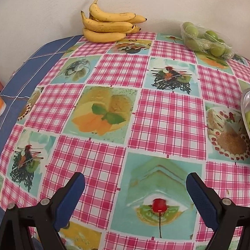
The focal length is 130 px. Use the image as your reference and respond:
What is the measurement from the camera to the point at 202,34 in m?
0.30

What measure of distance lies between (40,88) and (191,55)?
42.8cm

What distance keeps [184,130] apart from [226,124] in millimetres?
92

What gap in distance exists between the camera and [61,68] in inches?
13.42

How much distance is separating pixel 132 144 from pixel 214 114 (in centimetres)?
16.5

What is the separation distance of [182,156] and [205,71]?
23.8 centimetres

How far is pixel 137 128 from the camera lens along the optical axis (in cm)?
21.4

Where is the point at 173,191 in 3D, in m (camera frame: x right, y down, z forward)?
(0.065, 0.089, 0.157)

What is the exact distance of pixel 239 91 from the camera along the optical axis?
0.776 ft

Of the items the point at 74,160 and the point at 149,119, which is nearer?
the point at 74,160

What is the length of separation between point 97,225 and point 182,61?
0.38 m

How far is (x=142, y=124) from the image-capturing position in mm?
217

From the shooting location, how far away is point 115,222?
0.467 ft

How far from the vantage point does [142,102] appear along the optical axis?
0.785ft

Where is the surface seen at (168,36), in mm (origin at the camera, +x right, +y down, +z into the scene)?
(147, -322, 390)

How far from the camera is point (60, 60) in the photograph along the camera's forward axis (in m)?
0.37

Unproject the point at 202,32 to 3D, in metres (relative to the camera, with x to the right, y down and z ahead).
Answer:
(0.236, -0.308, 0.302)

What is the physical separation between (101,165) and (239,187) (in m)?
0.23

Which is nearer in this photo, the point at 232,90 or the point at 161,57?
the point at 232,90

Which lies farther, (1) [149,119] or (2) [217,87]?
(2) [217,87]

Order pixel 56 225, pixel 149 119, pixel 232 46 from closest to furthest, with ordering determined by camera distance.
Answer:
pixel 56 225, pixel 149 119, pixel 232 46

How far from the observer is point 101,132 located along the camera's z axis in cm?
21.7

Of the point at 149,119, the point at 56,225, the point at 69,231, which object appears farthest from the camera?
the point at 149,119
